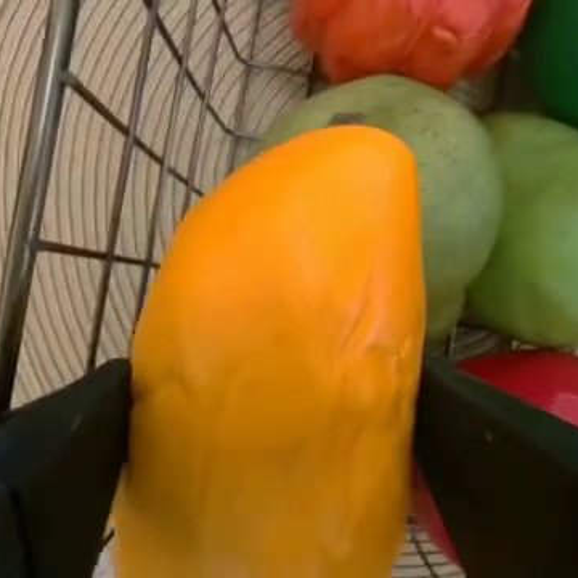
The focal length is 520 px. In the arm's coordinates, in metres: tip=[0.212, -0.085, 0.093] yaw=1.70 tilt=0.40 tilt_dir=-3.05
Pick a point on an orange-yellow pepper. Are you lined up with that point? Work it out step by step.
Orange-yellow pepper: at (280, 349)
Where the gripper would land: (265, 379)
Offset right in the picture ≈ 0.000 m
Offset up in the picture ≈ 0.008 m
Picture right, in the arm's axes = (cos(yaw), sin(yaw)) = (cos(1.70), sin(1.70)) = (-0.129, 0.992)
Picture up, in the arm's axes = (-sin(yaw), cos(yaw)) = (-0.992, -0.129)
Move = offset right · picture right + offset up · picture up = 0.000 · (-0.129, 0.992) + 0.008 · (-0.992, -0.129) = (-0.008, -0.001) m
New position = tip + move = (0.212, -0.085) + (-0.008, -0.001) = (0.204, -0.086) m
Distance to move = √((-0.008)² + (-0.001)²) = 0.008 m
Lined up (within 0.02 m)? 0.008 < 0.02, so yes
